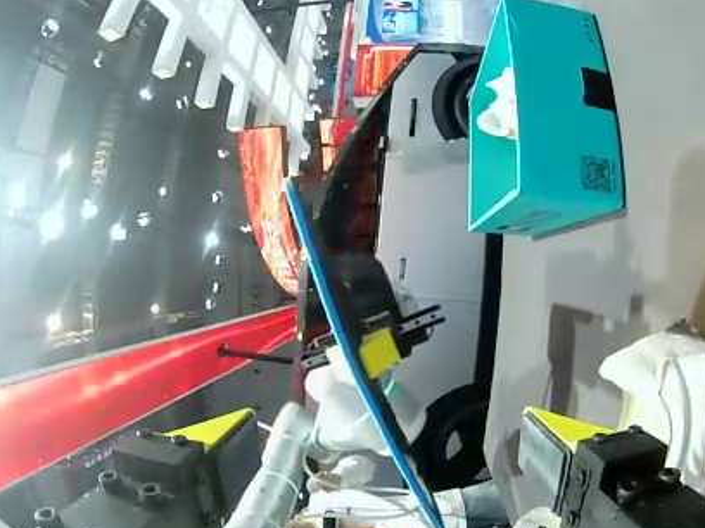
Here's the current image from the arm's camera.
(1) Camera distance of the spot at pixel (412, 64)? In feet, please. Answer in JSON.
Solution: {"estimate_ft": 8.8}
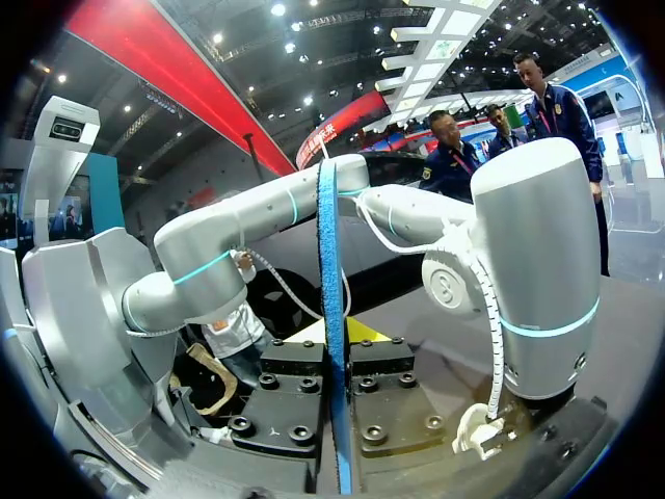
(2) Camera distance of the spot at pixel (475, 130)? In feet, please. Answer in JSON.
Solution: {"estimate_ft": 18.5}
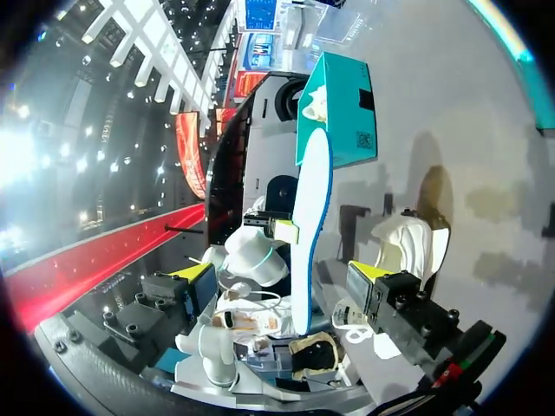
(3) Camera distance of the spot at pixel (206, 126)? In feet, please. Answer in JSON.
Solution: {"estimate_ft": 20.5}
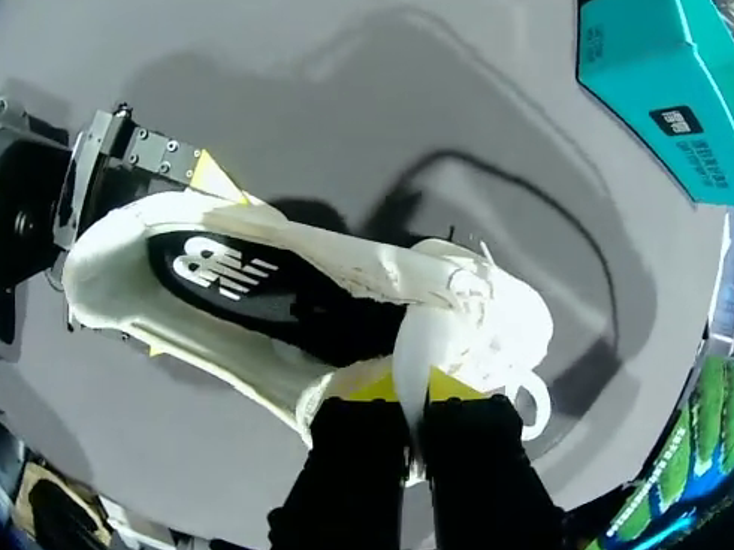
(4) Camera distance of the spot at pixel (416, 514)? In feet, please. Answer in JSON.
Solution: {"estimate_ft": 0.9}
